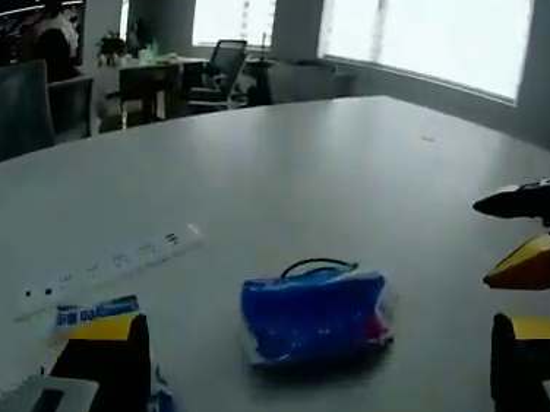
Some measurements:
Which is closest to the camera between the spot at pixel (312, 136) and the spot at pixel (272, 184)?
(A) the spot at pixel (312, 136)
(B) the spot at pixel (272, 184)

(B) the spot at pixel (272, 184)

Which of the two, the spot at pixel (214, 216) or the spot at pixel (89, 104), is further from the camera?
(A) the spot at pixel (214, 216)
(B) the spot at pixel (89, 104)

(B) the spot at pixel (89, 104)

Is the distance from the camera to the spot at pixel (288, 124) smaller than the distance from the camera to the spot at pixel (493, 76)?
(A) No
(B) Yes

(B) Yes

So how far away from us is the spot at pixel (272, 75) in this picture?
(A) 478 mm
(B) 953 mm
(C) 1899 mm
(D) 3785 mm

(C) 1899 mm

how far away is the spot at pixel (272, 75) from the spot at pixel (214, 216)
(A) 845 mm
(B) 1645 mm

(B) 1645 mm

